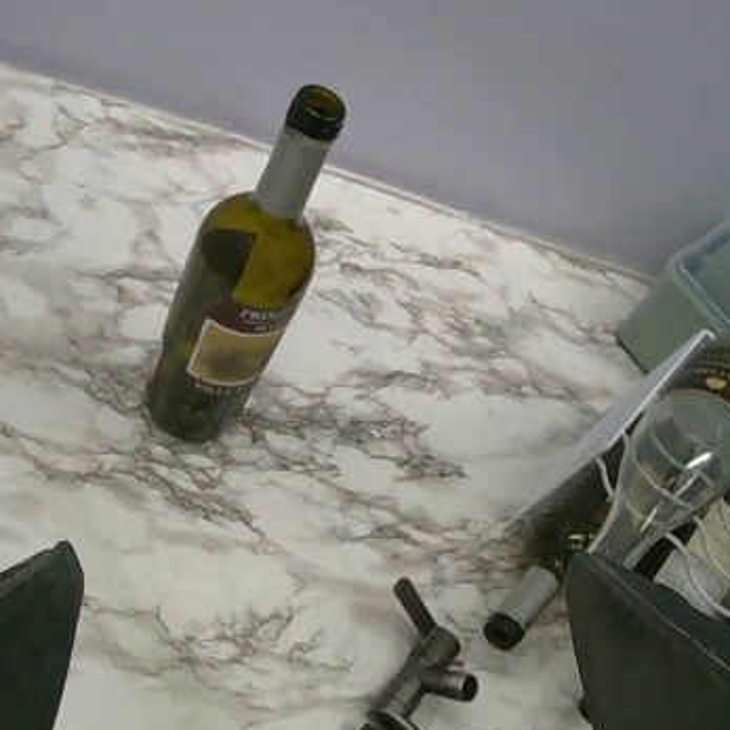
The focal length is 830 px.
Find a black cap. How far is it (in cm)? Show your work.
Location: (318, 108)
Edges: (294, 101), (341, 124)
Apparent size = √((341 - 294)² + (124 - 101)²) = 52 px
Real size ≈ 2.6 cm
Distance from the camera = focal length × real size / apparent size = 830 × 2.6 / 52 = 41.5 cm
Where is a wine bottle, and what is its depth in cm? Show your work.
Location: (253, 255)
Edges: (197, 241), (308, 285)
Apparent size = √((308 - 197)² + (285 - 241)²) = 119 px
Real size ≈ 7.1 cm
Distance from the camera = focal length × real size / apparent size = 830 × 7.1 / 119 = 49.5 cm
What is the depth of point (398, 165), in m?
0.86
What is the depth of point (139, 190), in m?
0.73
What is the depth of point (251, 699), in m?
0.55
